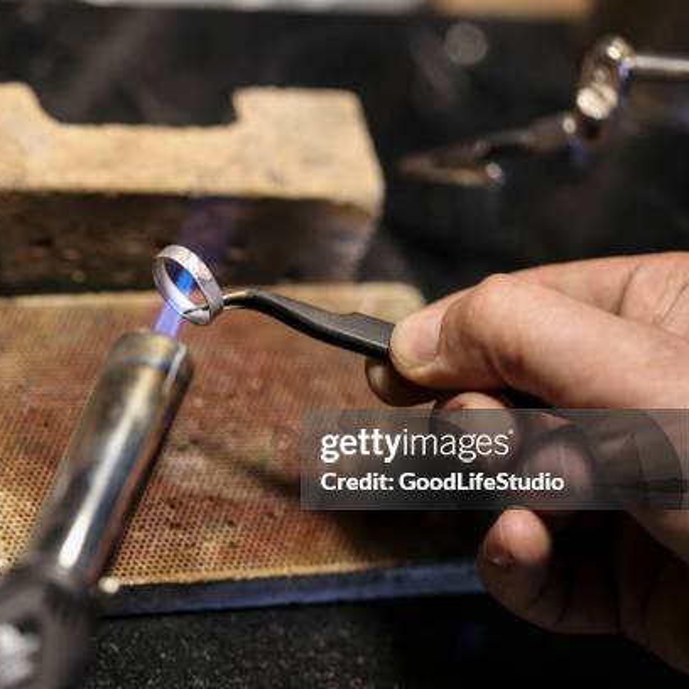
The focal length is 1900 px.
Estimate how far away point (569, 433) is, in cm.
43.4
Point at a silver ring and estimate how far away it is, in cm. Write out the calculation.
Position in the image: (181, 294)
Edges: (162, 249), (211, 320)
Apparent size = sqrt((211 - 162)**2 + (320 - 249)**2) = 86 px
Real size ~ 1.9 cm
Depth = focal length * real size / apparent size = 1900 * 1.9 / 86 = 42.0 cm
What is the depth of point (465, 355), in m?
0.431
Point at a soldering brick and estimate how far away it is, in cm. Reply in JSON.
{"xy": [203, 456], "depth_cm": 49.0}
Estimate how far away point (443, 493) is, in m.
0.478
